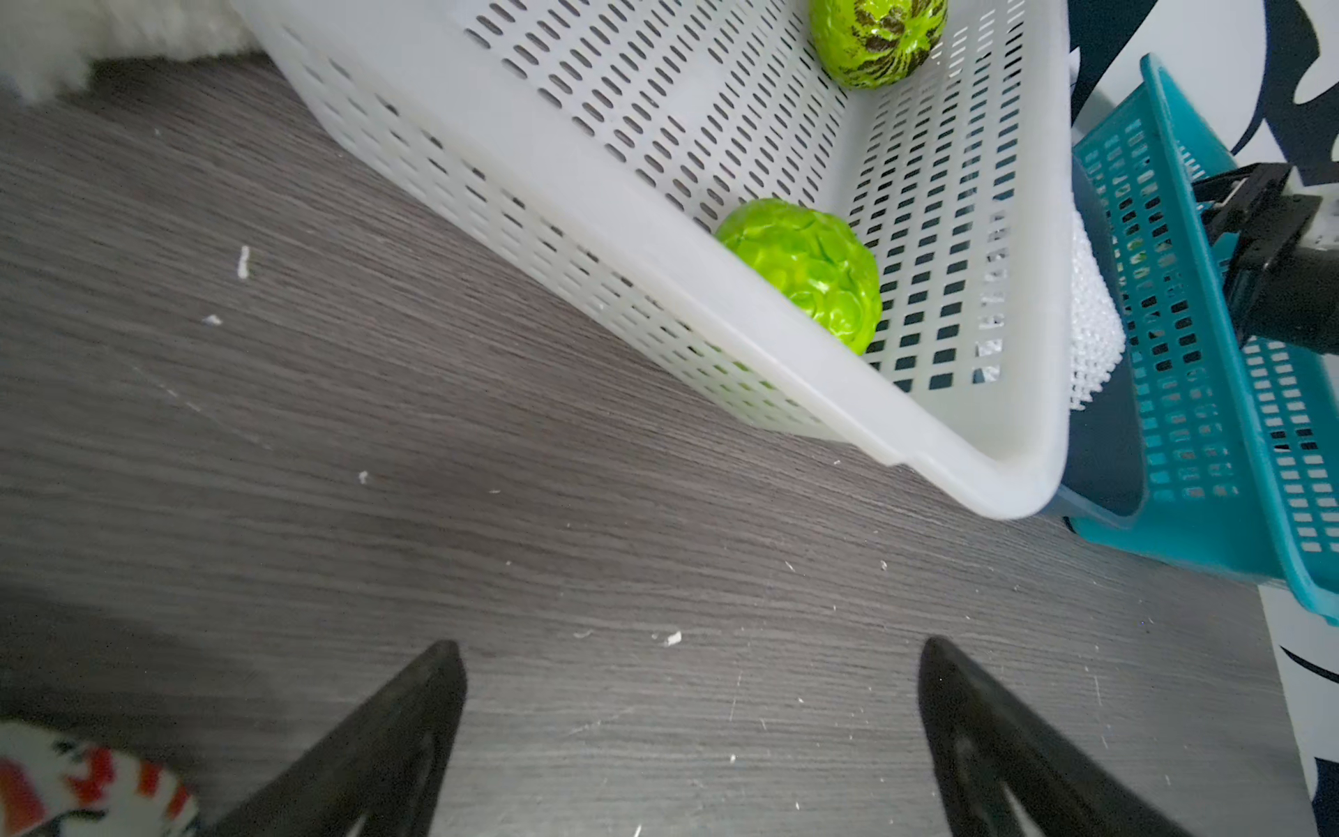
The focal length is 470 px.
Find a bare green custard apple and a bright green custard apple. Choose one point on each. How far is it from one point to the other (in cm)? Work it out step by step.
Bare green custard apple: pixel (876, 39), depth ≈ 25.4 cm
Bright green custard apple: pixel (792, 242), depth ≈ 15.5 cm
Gap in the image plane ≈ 15.2 cm
Depth gap = 25.4 − 15.5 = 9.9 cm
Distance = √(gap in the image plane² + depth gap²) = √(15.2² + 9.9²) = 18.1 cm
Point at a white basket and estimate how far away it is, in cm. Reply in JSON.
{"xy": [532, 146], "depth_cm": 7.2}
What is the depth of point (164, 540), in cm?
11.4
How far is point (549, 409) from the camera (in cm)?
16.9
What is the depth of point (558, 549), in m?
0.159
